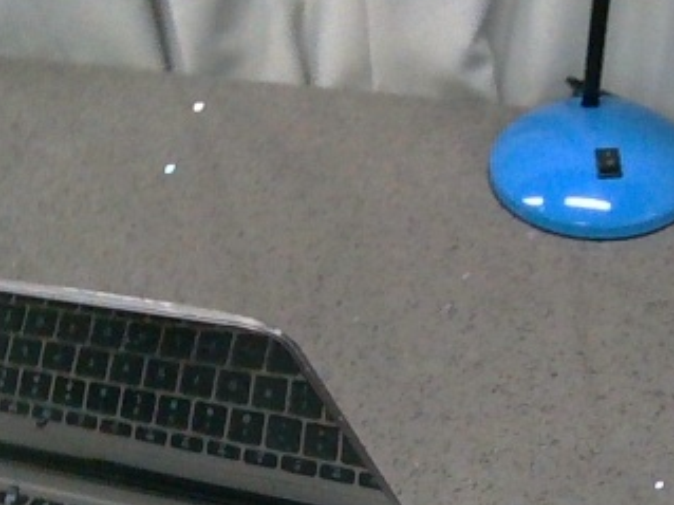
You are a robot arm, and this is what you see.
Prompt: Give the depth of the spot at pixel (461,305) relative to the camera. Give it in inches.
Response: 18.7 inches

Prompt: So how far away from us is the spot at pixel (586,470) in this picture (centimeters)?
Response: 37.8 centimeters

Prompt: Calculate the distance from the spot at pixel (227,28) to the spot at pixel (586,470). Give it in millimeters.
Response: 458 millimeters

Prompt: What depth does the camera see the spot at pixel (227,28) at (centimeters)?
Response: 68.8 centimeters

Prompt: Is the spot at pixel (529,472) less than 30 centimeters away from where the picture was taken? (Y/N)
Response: N

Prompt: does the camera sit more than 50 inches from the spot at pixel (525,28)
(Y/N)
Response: N

